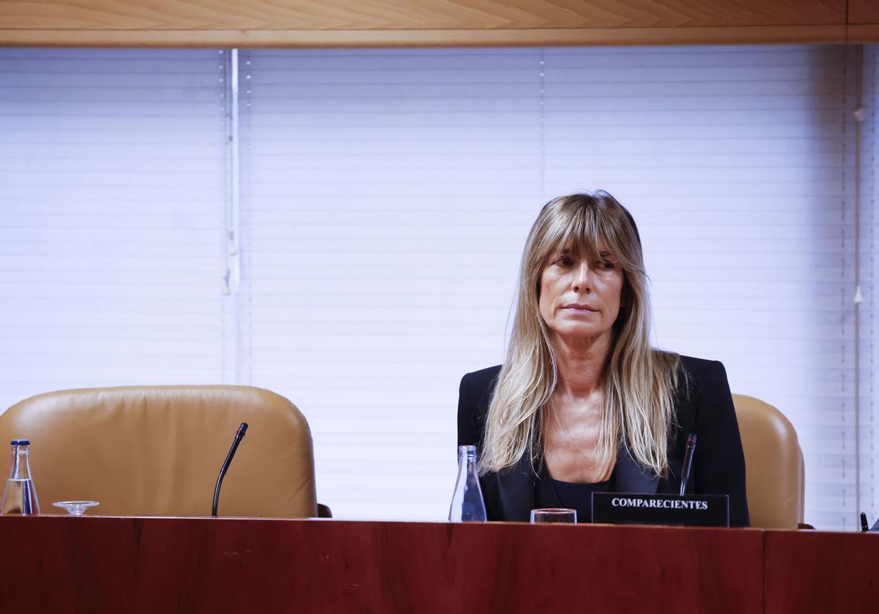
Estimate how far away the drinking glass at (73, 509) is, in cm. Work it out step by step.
Opposite edges: (52, 504), (99, 504)
Actual span across the view ≈ 6.9 cm
Span in pixels = 99 − 52 = 47 px
Focal length ≈ 4020 px
Depth = focal length × actual span ÷ span in pixels = 4020 × 6.9 ÷ 47 = 590.2 cm
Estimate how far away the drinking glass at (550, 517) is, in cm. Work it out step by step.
Opposite edges: (530, 516), (576, 516)
Actual span across the view ≈ 6.6 cm
Span in pixels = 576 − 530 = 46 px
Depth = focal length × actual span ÷ span in pixels = 4020 × 6.6 ÷ 46 = 576.8 cm
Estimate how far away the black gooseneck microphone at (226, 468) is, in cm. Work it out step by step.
Opposite edges: (243, 422), (211, 516)
Actual span across the view ≈ 14.6 cm
Span in pixels = √((243 − 211)² + (516 − 422)²) = 99 px
Depth = focal length × actual span ÷ span in pixels = 4020 × 14.6 ÷ 99 = 592.8 cm
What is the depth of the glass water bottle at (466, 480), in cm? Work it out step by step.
Opposite edges: (465, 445), (466, 522)
Actual span across the view ≈ 11.2 cm
Span in pixels = √((466 − 465)² + (522 − 445)²) = 77 px
Depth = focal length × actual span ÷ span in pixels = 4020 × 11.2 ÷ 77 = 584.7 cm
